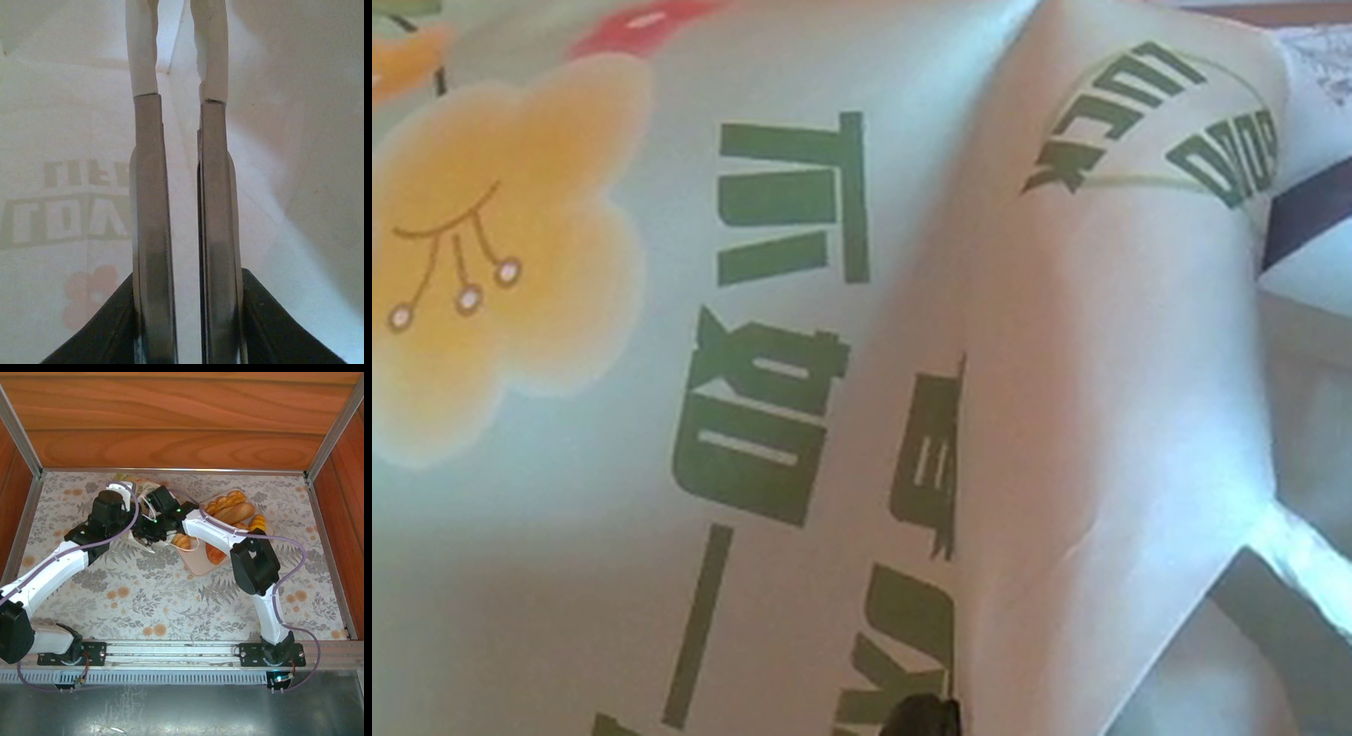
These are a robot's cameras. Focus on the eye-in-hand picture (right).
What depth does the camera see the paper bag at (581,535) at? 0.180 m
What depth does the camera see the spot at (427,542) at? 0.192 m
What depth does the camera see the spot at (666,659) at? 0.165 m
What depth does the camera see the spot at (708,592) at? 0.165 m
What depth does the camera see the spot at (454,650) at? 0.185 m
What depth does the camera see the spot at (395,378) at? 0.206 m
